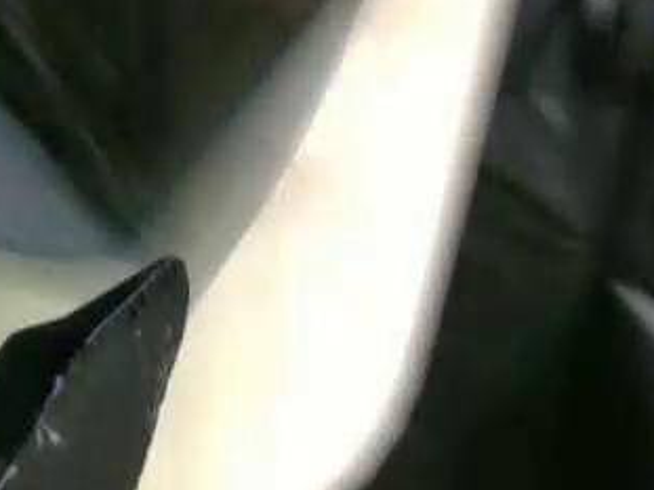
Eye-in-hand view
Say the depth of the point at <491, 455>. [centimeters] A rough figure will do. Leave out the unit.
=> 39
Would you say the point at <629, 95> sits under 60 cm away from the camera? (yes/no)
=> Yes.
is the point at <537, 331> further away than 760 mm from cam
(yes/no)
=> No.
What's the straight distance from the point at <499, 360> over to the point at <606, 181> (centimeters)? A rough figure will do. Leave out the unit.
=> 10
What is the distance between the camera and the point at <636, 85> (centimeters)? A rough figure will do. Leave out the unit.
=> 36
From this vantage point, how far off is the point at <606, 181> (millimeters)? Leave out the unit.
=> 370
